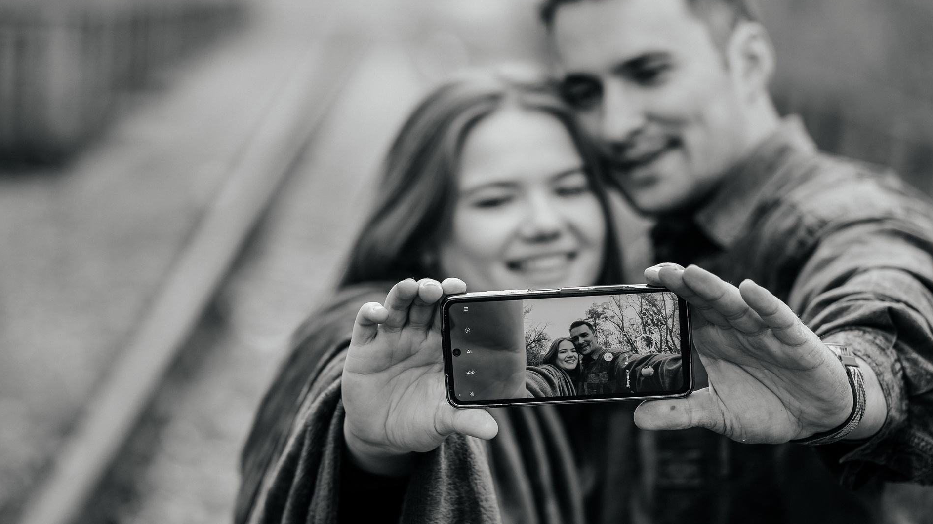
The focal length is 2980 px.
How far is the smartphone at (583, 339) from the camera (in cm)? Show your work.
Edges: (442, 353), (690, 340)
True span across the line of sight ≈ 16.8 cm
Span in pixels = √((690 − 442)² + (353 − 340)²) = 248 px
Distance from the camera = focal length × true span / span in pixels = 2980 × 16.8 / 248 = 201.9 cm
